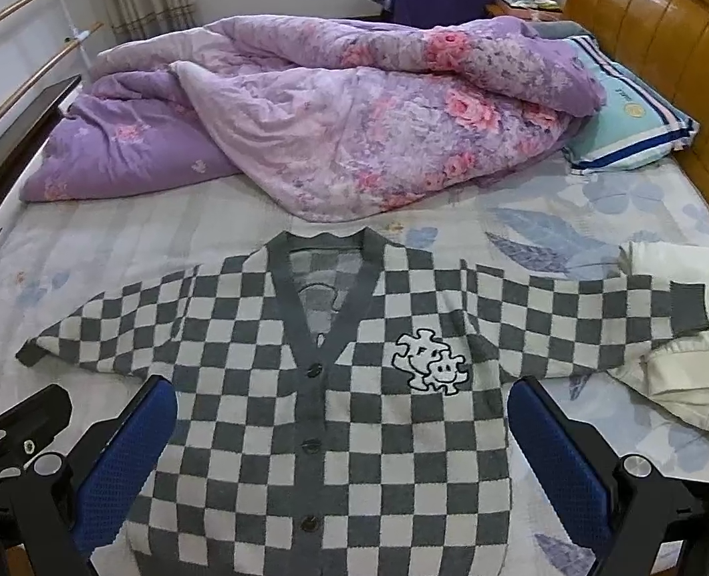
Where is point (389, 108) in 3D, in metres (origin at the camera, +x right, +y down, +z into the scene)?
(0.077, -0.386, 0.829)

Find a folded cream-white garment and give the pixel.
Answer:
(694, 365)

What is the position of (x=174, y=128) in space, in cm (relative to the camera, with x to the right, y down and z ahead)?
(-47.8, -42.1, 96.3)

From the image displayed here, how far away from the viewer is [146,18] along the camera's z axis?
2.420 metres

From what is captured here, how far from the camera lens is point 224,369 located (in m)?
0.643

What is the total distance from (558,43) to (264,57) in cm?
95.1

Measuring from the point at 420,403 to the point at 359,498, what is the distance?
0.538 ft

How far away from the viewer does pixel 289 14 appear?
8.598ft

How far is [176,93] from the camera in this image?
3.350 ft

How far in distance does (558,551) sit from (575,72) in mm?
888

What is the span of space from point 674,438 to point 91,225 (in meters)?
1.341

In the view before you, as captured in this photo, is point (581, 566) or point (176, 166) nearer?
point (581, 566)

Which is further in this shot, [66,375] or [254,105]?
[254,105]

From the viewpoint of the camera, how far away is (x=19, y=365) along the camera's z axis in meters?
0.666

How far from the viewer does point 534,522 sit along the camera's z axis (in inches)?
18.72

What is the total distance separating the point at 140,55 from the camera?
116.5 cm

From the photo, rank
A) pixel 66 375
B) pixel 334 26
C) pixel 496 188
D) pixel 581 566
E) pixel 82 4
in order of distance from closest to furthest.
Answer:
pixel 581 566 < pixel 66 375 < pixel 496 188 < pixel 334 26 < pixel 82 4

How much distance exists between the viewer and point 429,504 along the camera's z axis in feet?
1.645
